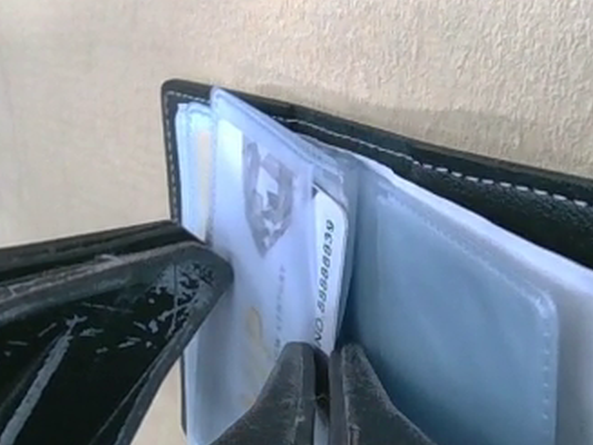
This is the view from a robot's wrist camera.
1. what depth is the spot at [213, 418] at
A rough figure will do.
20 centimeters
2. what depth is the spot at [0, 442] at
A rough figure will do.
15 centimeters
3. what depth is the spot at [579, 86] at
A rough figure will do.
11 centimeters
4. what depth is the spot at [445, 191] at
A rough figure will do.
12 centimeters
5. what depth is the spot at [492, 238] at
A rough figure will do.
11 centimeters
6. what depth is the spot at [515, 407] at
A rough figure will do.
11 centimeters
